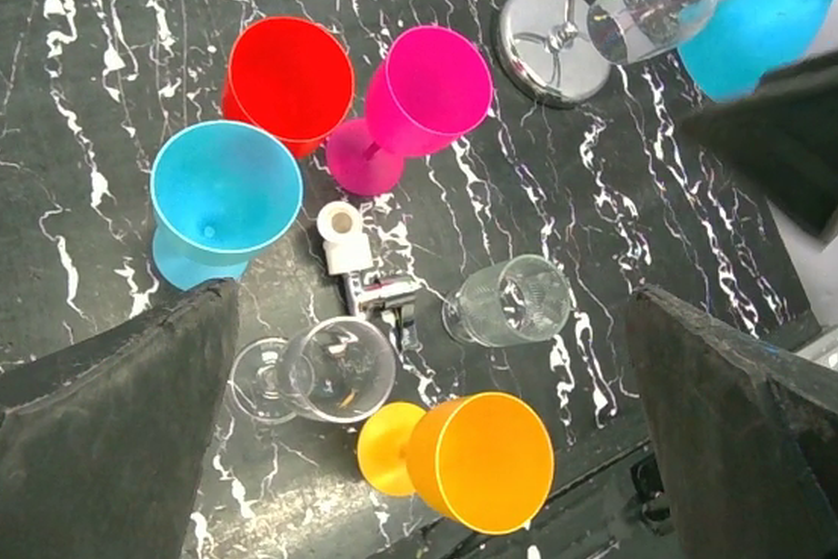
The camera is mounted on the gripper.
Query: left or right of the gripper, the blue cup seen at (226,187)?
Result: Left.
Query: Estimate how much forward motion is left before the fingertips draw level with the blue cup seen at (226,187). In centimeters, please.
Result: 21.9cm.
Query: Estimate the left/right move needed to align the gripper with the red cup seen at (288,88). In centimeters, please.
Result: Left by 10.7cm.
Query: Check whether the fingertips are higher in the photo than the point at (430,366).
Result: Yes.
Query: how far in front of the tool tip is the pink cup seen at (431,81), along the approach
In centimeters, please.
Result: 32.5cm.
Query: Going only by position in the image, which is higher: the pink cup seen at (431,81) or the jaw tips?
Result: The pink cup seen at (431,81).
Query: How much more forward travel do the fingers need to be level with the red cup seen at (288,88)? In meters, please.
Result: 0.292m.
